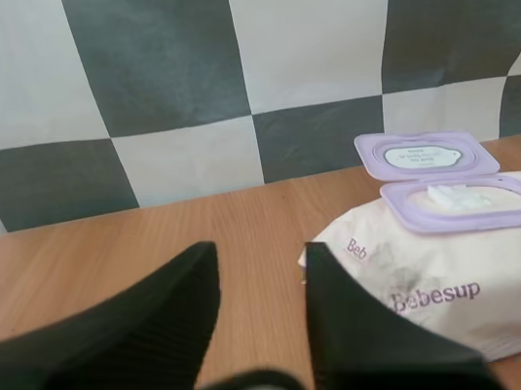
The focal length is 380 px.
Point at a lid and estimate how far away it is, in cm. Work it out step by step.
Location: (434, 155)
Endpoints: (361, 158), (489, 154)
Size in the image = √((489 - 361)² + (158 - 154)²) = 128 px
Actual size ≈ 11.1 cm
Distance = focal length · actual size / size in the image = 380 · 11.1 / 128 = 33.0 cm
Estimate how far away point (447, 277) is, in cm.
21.8
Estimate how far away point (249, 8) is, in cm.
37.0
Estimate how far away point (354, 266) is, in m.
0.235
